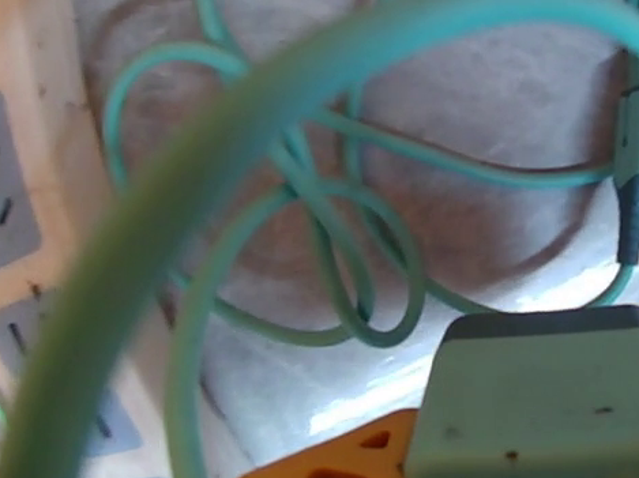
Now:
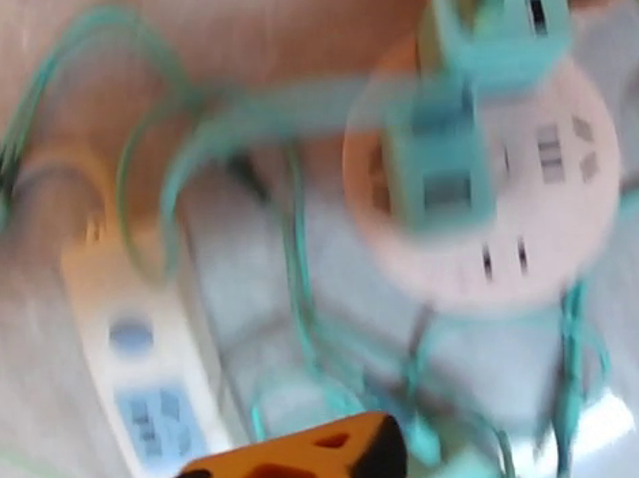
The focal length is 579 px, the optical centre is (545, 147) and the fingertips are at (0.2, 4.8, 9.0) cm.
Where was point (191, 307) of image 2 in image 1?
out of view
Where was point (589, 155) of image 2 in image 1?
out of view
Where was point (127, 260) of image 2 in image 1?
out of view
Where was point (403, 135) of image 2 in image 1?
out of view
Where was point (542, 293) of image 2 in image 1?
out of view
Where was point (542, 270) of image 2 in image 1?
out of view
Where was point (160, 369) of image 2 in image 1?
out of view
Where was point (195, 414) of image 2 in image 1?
[18, 157]
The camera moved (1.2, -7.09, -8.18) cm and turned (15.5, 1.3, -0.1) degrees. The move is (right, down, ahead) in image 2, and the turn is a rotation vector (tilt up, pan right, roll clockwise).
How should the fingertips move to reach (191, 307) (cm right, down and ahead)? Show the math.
Match in image 1: out of view, so can't triangulate
Depth ≈ 16.6 cm
Right of the camera ≈ -12.5 cm
Down from the camera ≈ 5.6 cm
Offset = (right, down, depth) − fingertips = (-12.5, 5.6, 16.6) − (0.2, 4.8, 9.0) = (-12.7, 0.8, 7.6) cm
Between the fingers? no
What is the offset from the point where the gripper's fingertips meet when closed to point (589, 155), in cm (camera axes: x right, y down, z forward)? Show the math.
Match in image 1: out of view, so can't triangulate
Depth ≈ 20.7 cm
Right of the camera = (x − centre x) × depth / focal length = (589 − 545) × 20.7 / 579 = 1.6 cm
Down from the camera = (y − centre y) × depth / focal length = (155 − 147) × 20.7 / 579 = 0.3 cm
Offset = (right, down, depth) − fingertips = (1.6, 0.3, 20.7) − (0.2, 4.8, 9.0) = (1.4, -4.5, 11.7) cm
Between the fingers? no
